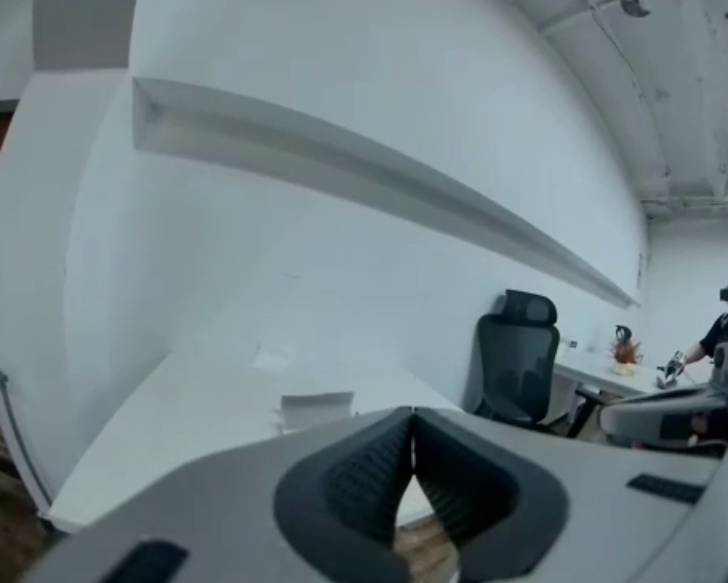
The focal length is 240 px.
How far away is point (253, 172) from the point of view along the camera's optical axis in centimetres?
68.5

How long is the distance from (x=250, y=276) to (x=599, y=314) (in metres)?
2.903

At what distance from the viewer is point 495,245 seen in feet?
3.450

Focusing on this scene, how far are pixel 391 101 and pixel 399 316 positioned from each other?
2.440 ft

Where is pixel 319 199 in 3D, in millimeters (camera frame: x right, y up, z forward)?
(-150, 294, 762)

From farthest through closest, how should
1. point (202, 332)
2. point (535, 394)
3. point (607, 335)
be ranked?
1. point (607, 335)
2. point (535, 394)
3. point (202, 332)

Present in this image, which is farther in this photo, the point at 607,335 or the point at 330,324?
the point at 607,335

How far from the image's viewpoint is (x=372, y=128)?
0.633 m

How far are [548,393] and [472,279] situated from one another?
75.4cm

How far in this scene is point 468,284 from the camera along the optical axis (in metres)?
1.012

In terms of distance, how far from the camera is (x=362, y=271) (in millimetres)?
842

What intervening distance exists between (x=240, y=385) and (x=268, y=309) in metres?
0.245

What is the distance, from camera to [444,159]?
2.399ft

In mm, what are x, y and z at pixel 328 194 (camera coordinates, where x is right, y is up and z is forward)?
(-122, 314, 769)

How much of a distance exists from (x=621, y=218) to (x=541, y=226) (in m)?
1.911

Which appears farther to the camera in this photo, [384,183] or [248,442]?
[384,183]

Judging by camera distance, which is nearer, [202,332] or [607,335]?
[202,332]

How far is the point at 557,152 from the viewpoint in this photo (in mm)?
1002

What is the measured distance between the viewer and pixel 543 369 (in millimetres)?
1000

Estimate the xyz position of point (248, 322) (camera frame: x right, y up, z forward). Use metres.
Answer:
(-0.357, -0.095, 0.737)

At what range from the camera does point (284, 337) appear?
0.779 metres

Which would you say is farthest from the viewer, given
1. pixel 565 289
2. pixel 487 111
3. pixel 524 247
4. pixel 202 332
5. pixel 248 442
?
pixel 565 289

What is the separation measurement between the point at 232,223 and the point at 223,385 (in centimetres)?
44.4
